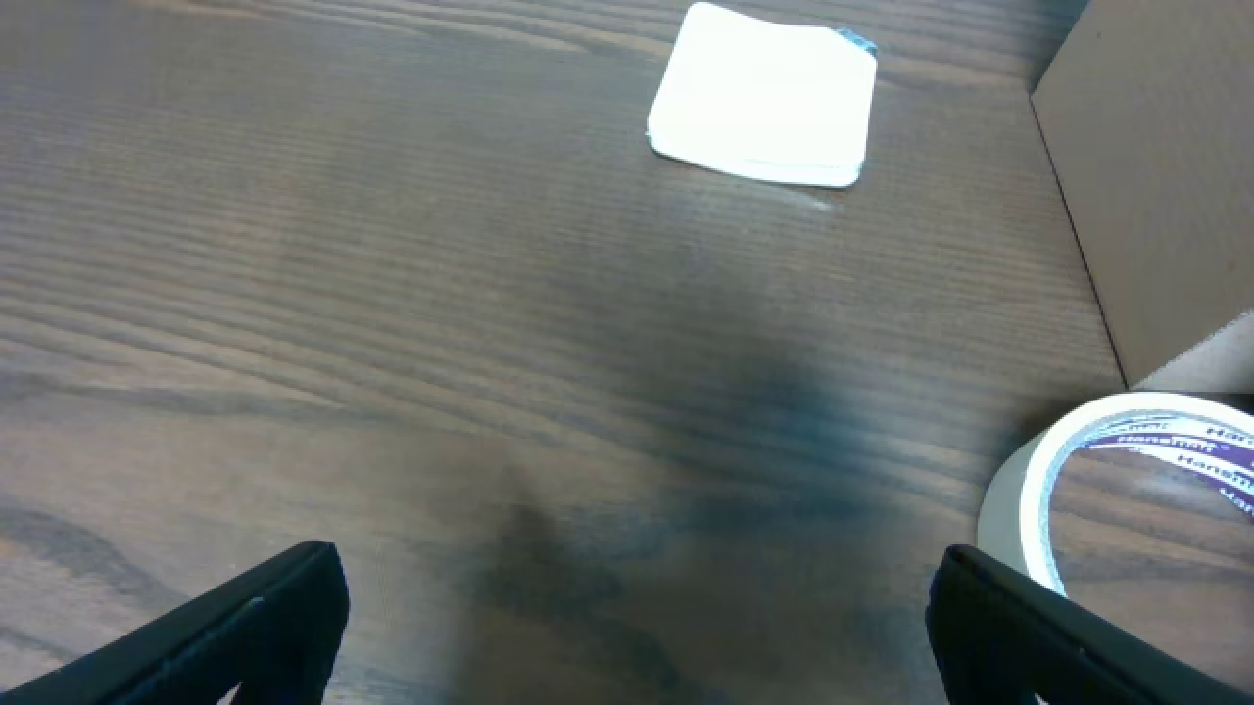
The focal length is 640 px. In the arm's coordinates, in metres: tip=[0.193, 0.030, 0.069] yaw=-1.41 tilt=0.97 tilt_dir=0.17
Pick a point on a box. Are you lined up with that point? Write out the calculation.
Box: pixel (1143, 98)
Spot straight below the gripper: (631, 637)
Error right in the image ≈ 0.156 m
Error up in the image ≈ 0.146 m
Image right, in the arm's axes = (cos(yaw), sin(yaw)) = (cos(-1.41), sin(-1.41)) = (0.160, -0.987)
Image up, in the arm's axes = (-sin(yaw), cos(yaw)) = (0.987, 0.160)
Move = error right × image right + error up × image up = 0.156 × (0.160, -0.987) + 0.146 × (0.987, 0.160) = (0.169, -0.131) m
New position = tip + move = (0.193, 0.030) + (0.169, -0.131) = (0.362, -0.101) m
Distance to move = √(0.169² + (-0.131)²) = 0.214 m
Lined up (within 0.02 m)? 0.214 ≥ 0.02, so no
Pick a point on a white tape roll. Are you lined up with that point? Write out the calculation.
White tape roll: pixel (1182, 429)
Spot straight below the gripper: (631, 637)
Error right in the image ≈ 0.149 m
Error up in the image ≈ 0.049 m
Image right, in the arm's axes = (cos(yaw), sin(yaw)) = (cos(-1.41), sin(-1.41)) = (0.160, -0.987)
Image up, in the arm's axes = (-sin(yaw), cos(yaw)) = (0.987, 0.160)
Move = error right × image right + error up × image up = 0.149 × (0.160, -0.987) + 0.049 × (0.987, 0.160) = (0.072, -0.139) m
New position = tip + move = (0.193, 0.030) + (0.072, -0.139) = (0.265, -0.109) m
Distance to move = √(0.072² + (-0.139)²) = 0.157 m
Lined up (within 0.02 m)? 0.157 ≥ 0.02, so no
